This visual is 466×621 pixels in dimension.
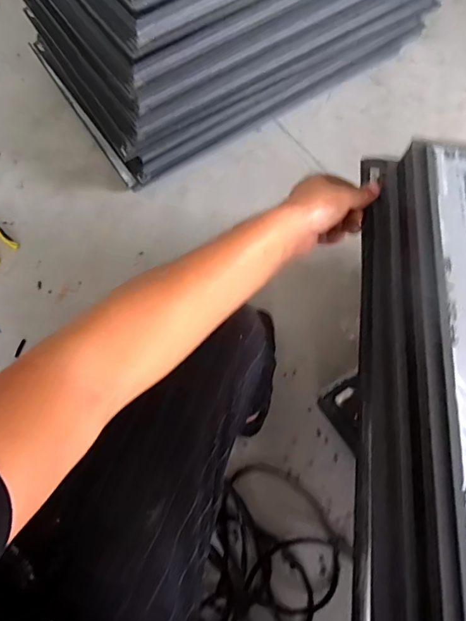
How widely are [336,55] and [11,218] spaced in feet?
2.954

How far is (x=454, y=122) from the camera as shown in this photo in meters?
1.252

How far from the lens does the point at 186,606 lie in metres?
0.452

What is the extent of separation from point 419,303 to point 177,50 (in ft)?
1.913

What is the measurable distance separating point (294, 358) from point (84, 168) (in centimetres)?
69.5

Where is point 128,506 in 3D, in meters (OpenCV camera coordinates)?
(-0.098, 0.176, 0.433)

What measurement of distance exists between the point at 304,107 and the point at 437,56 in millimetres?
425

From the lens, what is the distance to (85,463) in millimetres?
432

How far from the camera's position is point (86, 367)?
0.966ft

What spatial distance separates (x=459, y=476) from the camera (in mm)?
343

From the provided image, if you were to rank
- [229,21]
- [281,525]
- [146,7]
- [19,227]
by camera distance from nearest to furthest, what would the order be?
[146,7]
[229,21]
[281,525]
[19,227]

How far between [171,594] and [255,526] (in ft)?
1.511

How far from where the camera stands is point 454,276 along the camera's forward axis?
0.385 meters

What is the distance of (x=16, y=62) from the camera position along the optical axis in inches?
46.74

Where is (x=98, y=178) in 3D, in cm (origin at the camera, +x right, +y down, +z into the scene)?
(-34.6, -33.9, 110.2)

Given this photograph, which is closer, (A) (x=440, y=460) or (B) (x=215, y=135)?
(A) (x=440, y=460)

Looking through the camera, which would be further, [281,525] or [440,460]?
[281,525]

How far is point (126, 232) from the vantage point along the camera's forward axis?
1.069 m

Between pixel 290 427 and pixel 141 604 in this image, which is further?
pixel 290 427

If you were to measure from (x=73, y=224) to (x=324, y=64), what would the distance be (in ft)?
2.415

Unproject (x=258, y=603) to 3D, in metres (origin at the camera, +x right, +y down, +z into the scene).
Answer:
(0.035, 0.495, 0.859)

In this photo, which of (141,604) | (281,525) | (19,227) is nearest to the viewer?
(141,604)

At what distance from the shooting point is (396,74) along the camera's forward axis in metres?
1.264
